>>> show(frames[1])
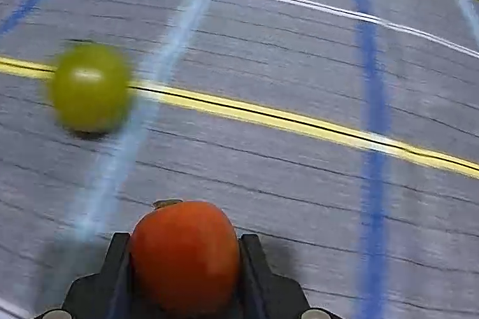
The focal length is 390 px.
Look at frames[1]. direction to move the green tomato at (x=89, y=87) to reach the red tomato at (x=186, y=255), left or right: right
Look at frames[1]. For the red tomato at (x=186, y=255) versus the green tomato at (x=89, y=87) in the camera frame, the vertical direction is down.
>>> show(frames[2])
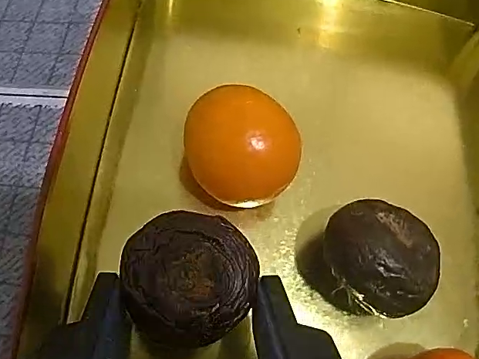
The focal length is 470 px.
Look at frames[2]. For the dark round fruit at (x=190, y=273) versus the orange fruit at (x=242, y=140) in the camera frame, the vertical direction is down.
